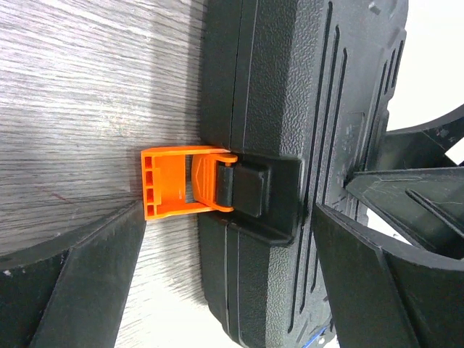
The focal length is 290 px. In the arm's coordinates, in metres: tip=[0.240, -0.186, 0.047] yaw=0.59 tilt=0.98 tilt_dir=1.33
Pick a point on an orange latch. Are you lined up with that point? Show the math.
Orange latch: pixel (163, 163)
Spot straight below the gripper: (228, 207)
Error right in the image ~ -0.022 m
Error up in the image ~ 0.023 m
Image right, in the arm's axes = (cos(yaw), sin(yaw)) = (cos(0.59), sin(0.59)) = (0.831, 0.556)
Image up, in the arm's axes = (-sin(yaw), cos(yaw)) = (-0.556, 0.831)
Move = error right * image right + error up * image up = -0.022 * (0.831, 0.556) + 0.023 * (-0.556, 0.831) = (-0.031, 0.007) m
Goal = tip + move = (0.240, -0.186) + (-0.031, 0.007) = (0.209, -0.179) m
Length of the move = sqrt((-0.031)**2 + 0.007**2) = 0.032 m
Lined up (within 0.02 m)? 0.032 >= 0.02, so no
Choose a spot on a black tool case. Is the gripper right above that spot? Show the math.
Black tool case: pixel (300, 72)
Spot straight below the gripper: (228, 207)
Error right in the image ~ 0.010 m
Error up in the image ~ 0.067 m
Image right, in the arm's axes = (cos(yaw), sin(yaw)) = (cos(0.59), sin(0.59)) = (0.831, 0.556)
Image up, in the arm's axes = (-sin(yaw), cos(yaw)) = (-0.556, 0.831)
Move = error right * image right + error up * image up = 0.010 * (0.831, 0.556) + 0.067 * (-0.556, 0.831) = (-0.029, 0.061) m
Goal = tip + move = (0.240, -0.186) + (-0.029, 0.061) = (0.211, -0.125) m
Length of the move = sqrt((-0.029)**2 + 0.061**2) = 0.068 m
Lined up (within 0.02 m)? 0.068 >= 0.02, so no
